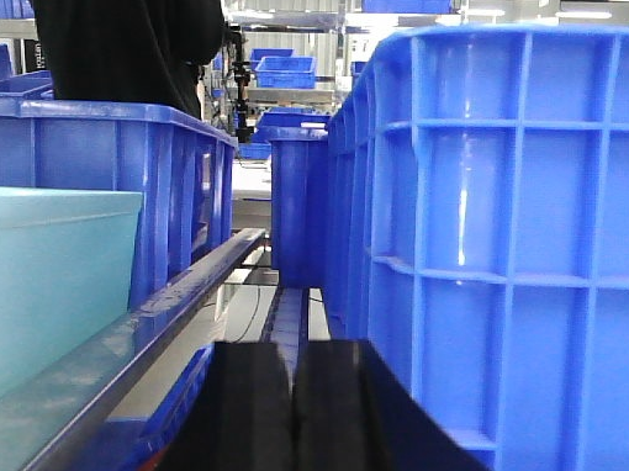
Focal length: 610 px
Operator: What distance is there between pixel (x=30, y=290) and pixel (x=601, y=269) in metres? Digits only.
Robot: 0.250
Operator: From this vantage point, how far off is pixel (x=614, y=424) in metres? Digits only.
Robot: 0.232
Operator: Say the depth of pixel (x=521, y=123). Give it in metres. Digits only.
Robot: 0.212
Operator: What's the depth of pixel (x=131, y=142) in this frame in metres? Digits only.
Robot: 0.471
